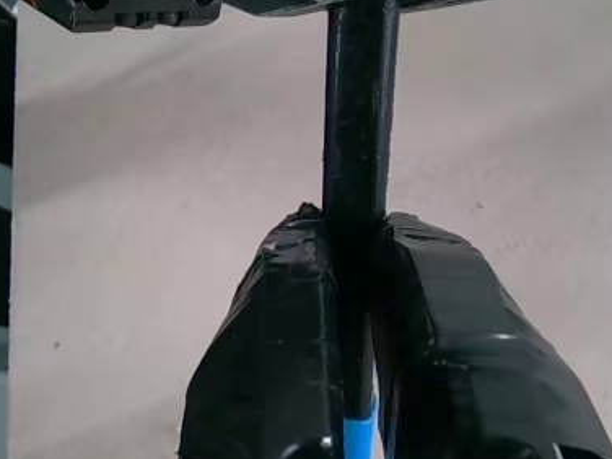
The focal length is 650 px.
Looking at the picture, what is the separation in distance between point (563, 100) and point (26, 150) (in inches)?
9.61

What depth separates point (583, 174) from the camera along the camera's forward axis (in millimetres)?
232

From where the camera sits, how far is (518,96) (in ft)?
0.833

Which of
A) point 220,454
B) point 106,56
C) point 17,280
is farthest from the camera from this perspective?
point 106,56

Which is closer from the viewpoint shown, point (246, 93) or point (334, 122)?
point (334, 122)

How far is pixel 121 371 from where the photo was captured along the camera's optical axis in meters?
0.239

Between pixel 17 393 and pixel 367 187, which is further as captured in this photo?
pixel 17 393

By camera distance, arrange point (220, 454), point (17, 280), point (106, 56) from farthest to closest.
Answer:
point (106, 56) → point (17, 280) → point (220, 454)

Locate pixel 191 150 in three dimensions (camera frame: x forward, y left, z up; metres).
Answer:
(0.284, 0.051, 0.035)

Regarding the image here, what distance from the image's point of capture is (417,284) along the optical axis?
71mm

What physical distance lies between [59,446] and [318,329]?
20.1cm

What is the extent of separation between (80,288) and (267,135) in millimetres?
101

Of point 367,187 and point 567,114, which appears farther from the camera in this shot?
point 567,114

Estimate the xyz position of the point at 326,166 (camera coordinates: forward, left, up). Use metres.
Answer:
(0.088, -0.003, 0.009)

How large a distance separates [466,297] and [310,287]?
1.6 centimetres

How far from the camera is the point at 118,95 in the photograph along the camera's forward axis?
1.027ft

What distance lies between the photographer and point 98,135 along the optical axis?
30.2 centimetres

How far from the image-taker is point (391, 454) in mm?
71

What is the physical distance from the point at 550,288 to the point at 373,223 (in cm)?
14.6

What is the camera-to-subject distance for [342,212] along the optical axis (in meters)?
0.090

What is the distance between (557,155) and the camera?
0.782 ft

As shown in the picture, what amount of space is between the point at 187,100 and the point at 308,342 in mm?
254

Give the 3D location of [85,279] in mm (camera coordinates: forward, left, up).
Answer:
(263, 91, -20)
